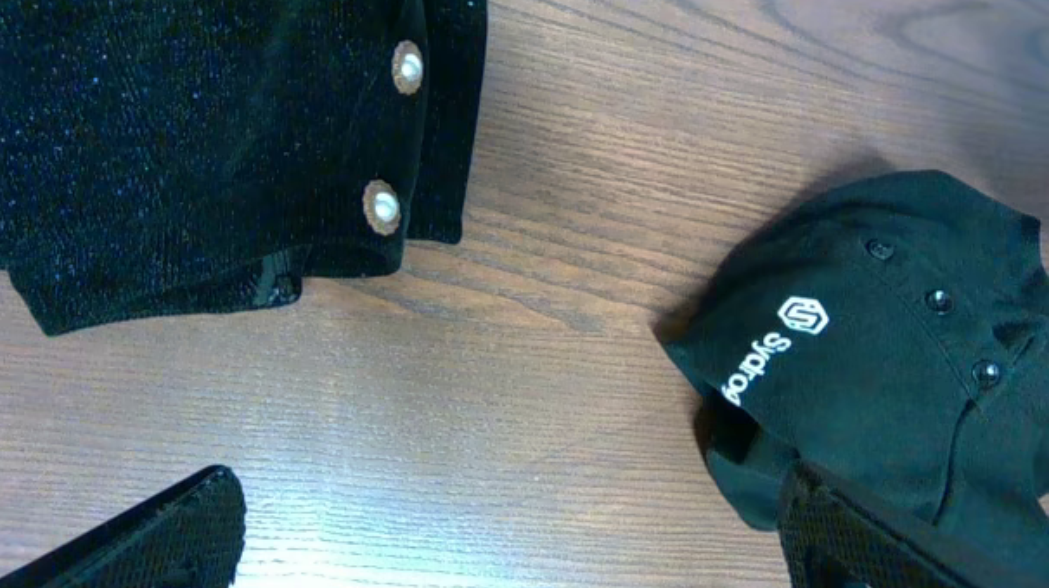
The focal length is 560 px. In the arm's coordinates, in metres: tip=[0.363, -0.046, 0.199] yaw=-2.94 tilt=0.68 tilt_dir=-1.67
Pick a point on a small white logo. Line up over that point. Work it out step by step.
Small white logo: pixel (804, 317)
Spot straight below the gripper: (404, 428)
Offset right in the picture ≈ 0.193 m
Offset up in the picture ≈ 0.057 m
Picture right, in the arm's axes = (cos(yaw), sin(yaw)) = (cos(-2.94), sin(-2.94)) = (-0.980, -0.200)
Picture up, in the arm's axes = (-sin(yaw), cos(yaw)) = (0.200, -0.980)
Move = offset right * picture right + offset up * picture up = 0.193 * (-0.980, -0.200) + 0.057 * (0.200, -0.980) = (-0.178, -0.094) m
Goal = tip + move = (0.363, -0.046) + (-0.178, -0.094) = (0.185, -0.140) m
Distance to move = sqrt((-0.178)^2 + (-0.094)^2) = 0.201 m
Lined up to begin with (within 0.02 m)? 0.201 >= 0.02, so no
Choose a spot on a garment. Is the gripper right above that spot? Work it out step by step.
Garment: pixel (208, 130)
Spot straight below the gripper: (404, 428)
Offset right in the picture ≈ -0.095 m
Offset up in the picture ≈ 0.131 m
Picture right, in the arm's axes = (cos(yaw), sin(yaw)) = (cos(-2.94), sin(-2.94)) = (-0.980, -0.200)
Picture up, in the arm's axes = (-sin(yaw), cos(yaw)) = (0.200, -0.980)
Move = offset right * picture right + offset up * picture up = -0.095 * (-0.980, -0.200) + 0.131 * (0.200, -0.980) = (0.119, -0.109) m
Goal = tip + move = (0.363, -0.046) + (0.119, -0.109) = (0.482, -0.155) m
Distance to move = sqrt(0.119^2 + (-0.109)^2) = 0.161 m
Lined up (within 0.02 m)? 0.161 >= 0.02, so no
